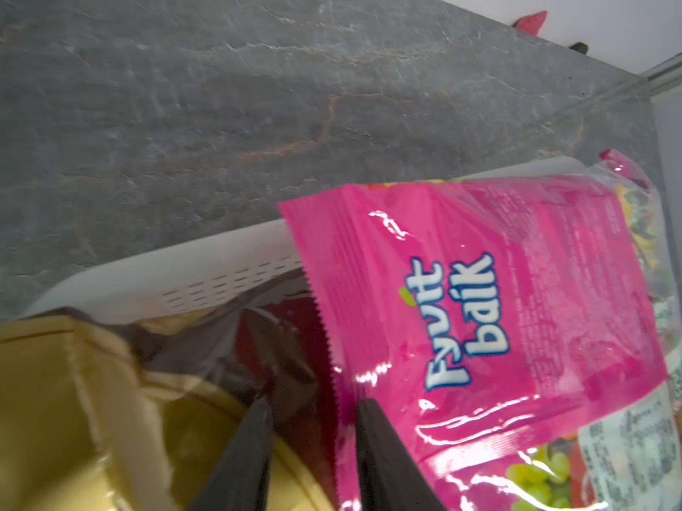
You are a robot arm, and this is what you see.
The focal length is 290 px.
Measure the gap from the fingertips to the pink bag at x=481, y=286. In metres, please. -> About 0.086 meters.
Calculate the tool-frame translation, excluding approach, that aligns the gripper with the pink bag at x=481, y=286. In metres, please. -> Right by 0.073 meters / up by 0.021 meters.
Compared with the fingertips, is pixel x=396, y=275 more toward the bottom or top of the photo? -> Top.
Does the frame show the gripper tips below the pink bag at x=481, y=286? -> Yes.
